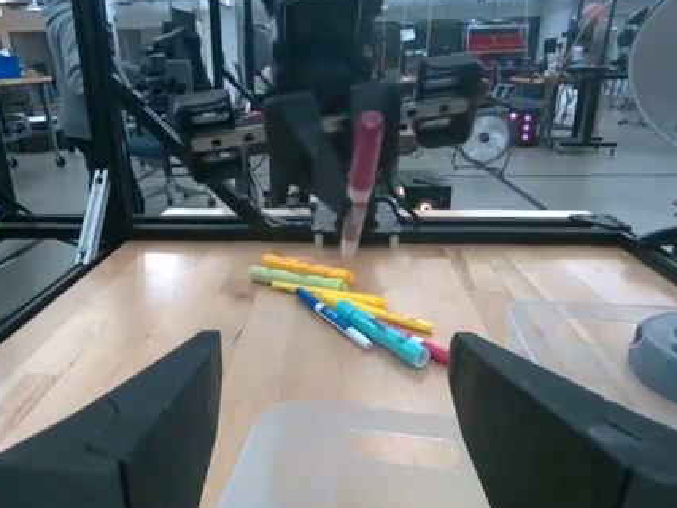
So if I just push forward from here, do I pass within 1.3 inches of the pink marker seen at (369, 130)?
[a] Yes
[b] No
[b] No
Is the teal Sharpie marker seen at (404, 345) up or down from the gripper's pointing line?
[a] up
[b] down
[b] down
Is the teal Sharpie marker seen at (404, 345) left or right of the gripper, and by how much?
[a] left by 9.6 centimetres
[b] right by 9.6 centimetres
[b] right by 9.6 centimetres
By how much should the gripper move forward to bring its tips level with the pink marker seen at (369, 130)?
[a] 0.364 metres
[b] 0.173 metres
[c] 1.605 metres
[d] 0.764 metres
[b] 0.173 metres
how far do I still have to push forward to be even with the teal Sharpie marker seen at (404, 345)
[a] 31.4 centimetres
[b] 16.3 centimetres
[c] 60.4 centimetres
[a] 31.4 centimetres
